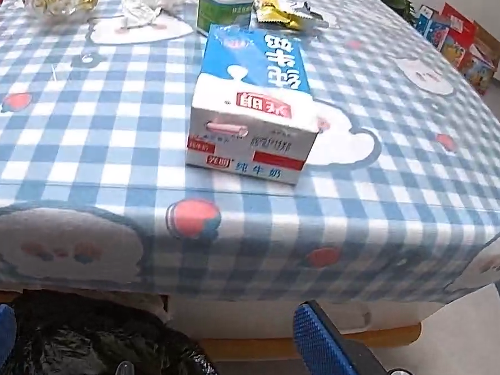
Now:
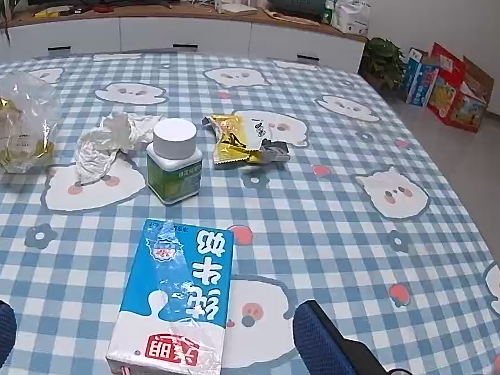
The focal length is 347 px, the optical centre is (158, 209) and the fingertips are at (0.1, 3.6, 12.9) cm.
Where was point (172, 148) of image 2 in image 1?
out of view
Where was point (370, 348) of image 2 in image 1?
[431, 175]
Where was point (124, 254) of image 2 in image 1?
[181, 71]
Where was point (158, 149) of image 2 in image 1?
out of view
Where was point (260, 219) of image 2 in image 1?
[309, 63]
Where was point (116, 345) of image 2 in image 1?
[201, 97]
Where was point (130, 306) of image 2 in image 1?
[210, 72]
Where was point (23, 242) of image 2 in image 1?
[69, 65]
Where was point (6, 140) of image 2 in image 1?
out of view
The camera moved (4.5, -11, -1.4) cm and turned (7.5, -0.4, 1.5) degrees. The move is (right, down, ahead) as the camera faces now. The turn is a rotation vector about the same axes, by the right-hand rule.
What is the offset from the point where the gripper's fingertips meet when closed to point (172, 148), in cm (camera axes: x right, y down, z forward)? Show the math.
Same point in image 1: out of view, so can't triangulate
Depth by eye ≈ 28.1 cm
Right of the camera = (x - centre x) * depth / focal length = (172 - 158) * 28.1 / 347 = 1.1 cm
Down from the camera = (y - centre y) * depth / focal length = (148 - 209) * 28.1 / 347 = -4.9 cm
From the fingertips = (right, down, depth) - fingertips = (1.1, -4.9, 28.1) - (0.1, 3.6, 12.9) = (1.0, -8.5, 15.2) cm
Between the fingers? no
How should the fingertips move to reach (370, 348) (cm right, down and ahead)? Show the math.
Same point in image 1: (431, 175)
Lens distortion: too large to triangulate
Depth by eye ≈ 21.1 cm
Right of the camera ≈ 16.1 cm
Down from the camera ≈ 10.5 cm
From the fingertips = (right, down, depth) - fingertips = (16.1, 10.5, 21.1) - (0.1, 3.6, 12.9) = (16.0, 6.9, 8.2) cm
Between the fingers? no
